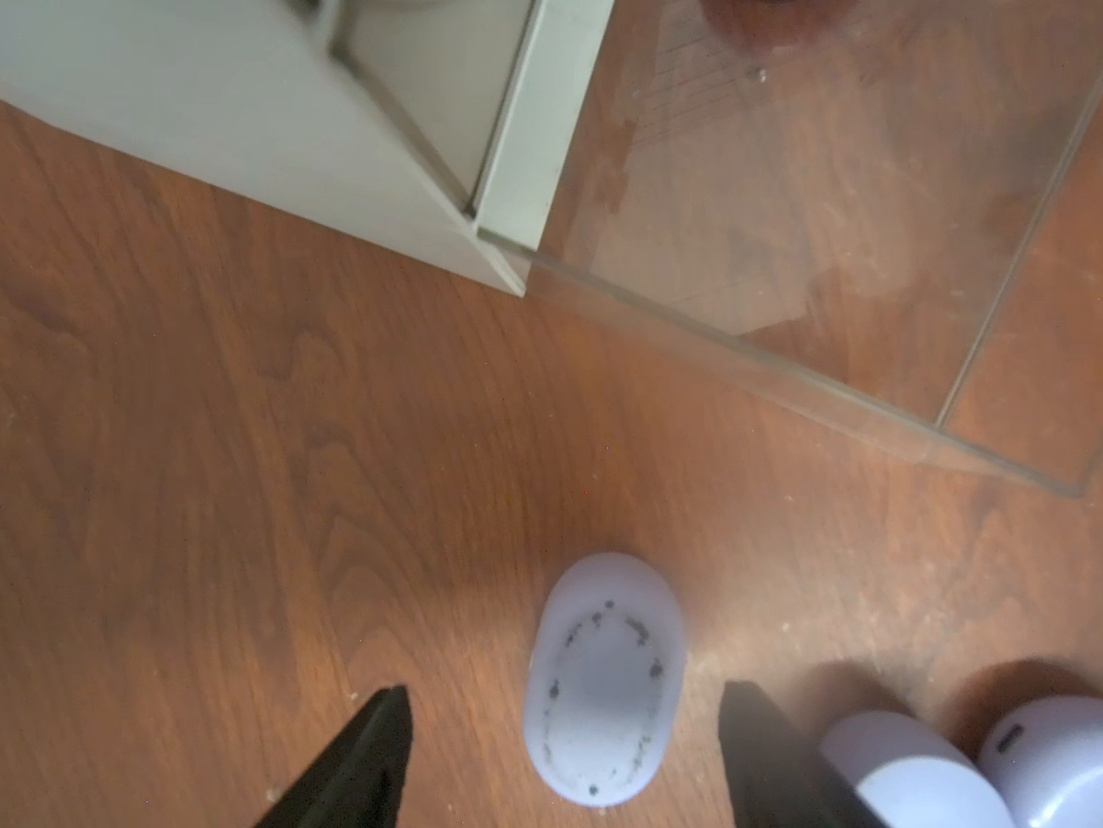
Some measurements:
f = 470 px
[INFO] the lavender case width, estimated: 0.039 metres
[INFO] distance the lavender case located at (603, 686) to the tabletop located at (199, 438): 0.150 metres
